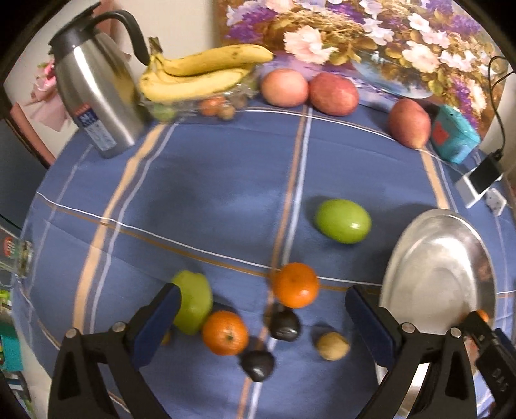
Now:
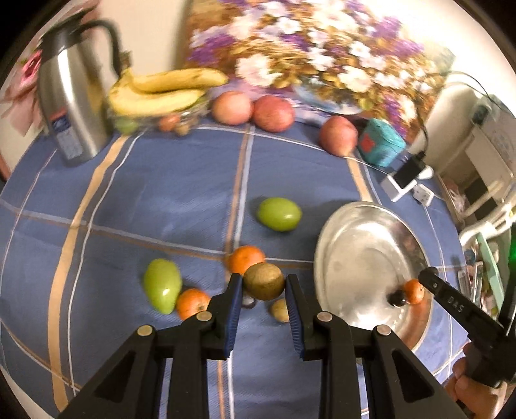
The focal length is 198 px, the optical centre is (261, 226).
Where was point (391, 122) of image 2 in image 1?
[463, 111]
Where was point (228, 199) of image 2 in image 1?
[279, 199]
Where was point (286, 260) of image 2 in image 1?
[346, 281]
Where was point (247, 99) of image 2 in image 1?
[300, 77]
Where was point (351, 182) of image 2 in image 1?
[426, 182]
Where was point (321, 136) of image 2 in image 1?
[390, 123]
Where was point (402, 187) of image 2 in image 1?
[479, 192]
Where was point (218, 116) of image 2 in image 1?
[268, 96]
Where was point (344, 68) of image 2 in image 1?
[407, 43]
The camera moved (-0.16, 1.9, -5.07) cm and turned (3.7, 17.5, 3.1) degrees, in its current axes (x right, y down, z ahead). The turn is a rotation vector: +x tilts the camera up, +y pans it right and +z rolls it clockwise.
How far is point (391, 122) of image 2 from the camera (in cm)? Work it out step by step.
In image 1: (463, 111)
Lens distortion: too large to triangulate
Depth by eye ≈ 35.0 cm
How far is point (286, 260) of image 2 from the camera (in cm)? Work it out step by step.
In image 1: (346, 281)
Lens distortion: too large to triangulate
Depth by eye ≈ 22.6 cm
